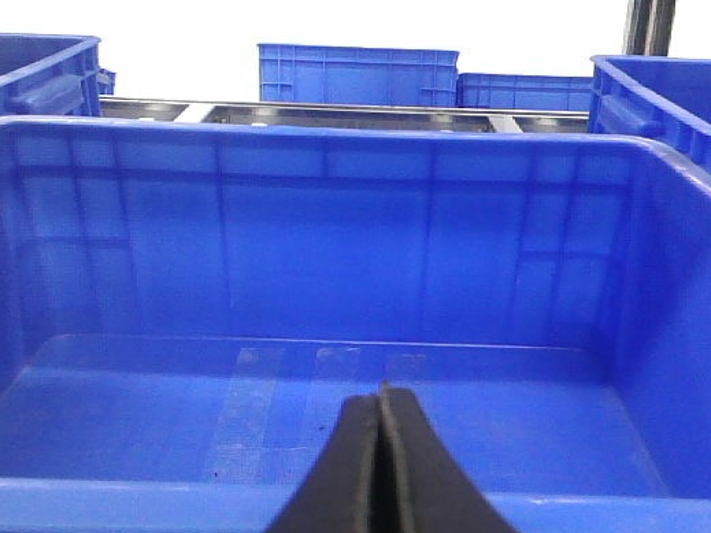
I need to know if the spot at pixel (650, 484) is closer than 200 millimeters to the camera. No
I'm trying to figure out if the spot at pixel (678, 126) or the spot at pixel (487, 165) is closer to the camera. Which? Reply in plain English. The spot at pixel (487, 165), it seems.
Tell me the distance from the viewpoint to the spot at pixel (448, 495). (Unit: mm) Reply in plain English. Maybe 81 millimeters.
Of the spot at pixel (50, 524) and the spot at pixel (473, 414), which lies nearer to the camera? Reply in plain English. Looks like the spot at pixel (50, 524).
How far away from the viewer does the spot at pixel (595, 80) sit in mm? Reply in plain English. Approximately 700 millimeters.
